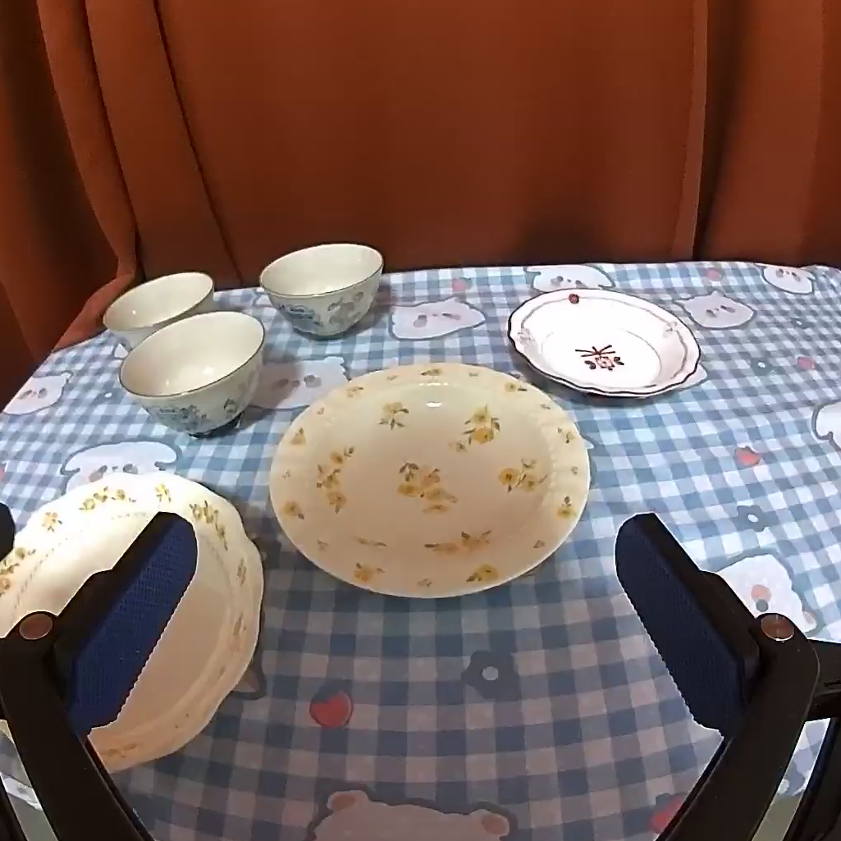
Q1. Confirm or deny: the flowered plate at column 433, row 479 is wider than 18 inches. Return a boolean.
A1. false

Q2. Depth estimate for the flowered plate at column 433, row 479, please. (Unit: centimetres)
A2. I'd say 34.5 centimetres.

